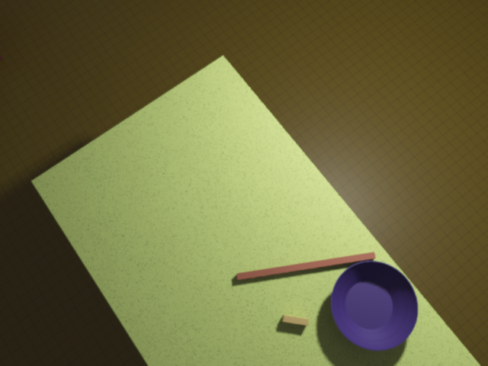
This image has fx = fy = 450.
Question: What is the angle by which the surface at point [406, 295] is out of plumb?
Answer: 40 deg

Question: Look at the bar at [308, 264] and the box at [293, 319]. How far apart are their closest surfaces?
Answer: 0.085 m

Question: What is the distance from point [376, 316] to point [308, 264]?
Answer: 0.175 m

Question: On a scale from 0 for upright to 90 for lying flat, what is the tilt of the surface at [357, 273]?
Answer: 42 deg

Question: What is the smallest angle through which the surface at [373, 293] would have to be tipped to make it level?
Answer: 0 deg

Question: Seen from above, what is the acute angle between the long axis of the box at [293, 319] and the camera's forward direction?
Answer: 79 deg

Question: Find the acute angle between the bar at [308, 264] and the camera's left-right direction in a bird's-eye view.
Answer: 9 deg

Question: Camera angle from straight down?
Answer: 16 deg

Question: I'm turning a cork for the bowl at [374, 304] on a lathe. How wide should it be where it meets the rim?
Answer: 0.171 m

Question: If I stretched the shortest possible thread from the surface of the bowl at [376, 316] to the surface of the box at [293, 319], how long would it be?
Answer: 0.053 m

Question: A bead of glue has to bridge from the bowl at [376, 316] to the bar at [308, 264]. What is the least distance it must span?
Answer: 0.022 m

